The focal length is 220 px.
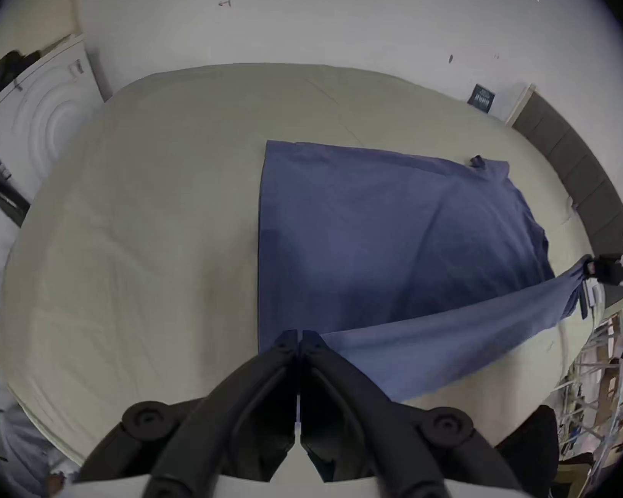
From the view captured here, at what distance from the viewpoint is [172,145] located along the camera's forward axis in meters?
0.318

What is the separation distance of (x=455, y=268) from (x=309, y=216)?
8.80 inches

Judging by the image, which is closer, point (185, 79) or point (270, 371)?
point (270, 371)

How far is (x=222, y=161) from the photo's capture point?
1.006ft

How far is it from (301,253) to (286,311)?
7.1cm

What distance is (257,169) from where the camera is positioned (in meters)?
0.305

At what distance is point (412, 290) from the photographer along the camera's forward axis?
0.815 ft

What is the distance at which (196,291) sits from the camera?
219mm

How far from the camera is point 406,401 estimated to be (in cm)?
18.9

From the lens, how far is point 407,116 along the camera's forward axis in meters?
0.474

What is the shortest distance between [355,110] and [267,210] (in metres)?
0.358

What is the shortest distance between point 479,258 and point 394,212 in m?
0.168

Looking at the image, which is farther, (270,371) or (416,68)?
(416,68)

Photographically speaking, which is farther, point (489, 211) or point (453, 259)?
point (489, 211)

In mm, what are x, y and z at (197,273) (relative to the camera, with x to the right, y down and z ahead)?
(-132, 29, 228)

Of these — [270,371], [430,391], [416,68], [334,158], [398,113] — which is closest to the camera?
[270,371]

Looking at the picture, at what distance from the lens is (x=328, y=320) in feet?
0.730

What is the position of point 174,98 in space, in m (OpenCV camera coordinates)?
(-0.368, -0.409, 0.415)

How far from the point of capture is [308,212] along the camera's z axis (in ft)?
0.922

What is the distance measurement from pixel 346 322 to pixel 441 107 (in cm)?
83.3

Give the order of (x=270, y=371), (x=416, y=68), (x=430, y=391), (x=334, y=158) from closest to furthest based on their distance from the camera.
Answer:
(x=270, y=371) < (x=430, y=391) < (x=334, y=158) < (x=416, y=68)

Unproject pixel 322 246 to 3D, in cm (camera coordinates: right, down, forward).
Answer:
(1.3, -0.2, 26.1)

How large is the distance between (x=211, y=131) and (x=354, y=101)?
1.186 ft
